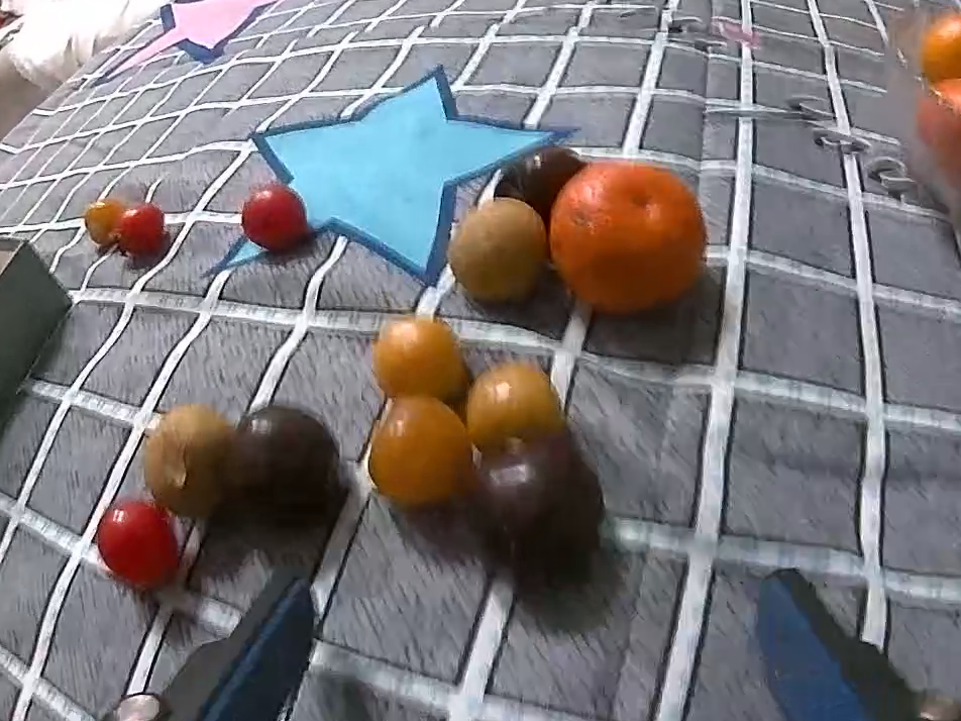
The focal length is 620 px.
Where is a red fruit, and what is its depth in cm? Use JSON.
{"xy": [136, 538], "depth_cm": 11.8}
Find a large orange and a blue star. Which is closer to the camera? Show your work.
Large orange: pixel (625, 224), depth: about 13.6 cm
Blue star: pixel (378, 179), depth: about 19.9 cm
Compare the depths: 13.6 < 19.9
Answer: large orange
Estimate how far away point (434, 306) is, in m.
0.165
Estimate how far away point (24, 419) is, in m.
0.163
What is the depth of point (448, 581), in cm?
12.6
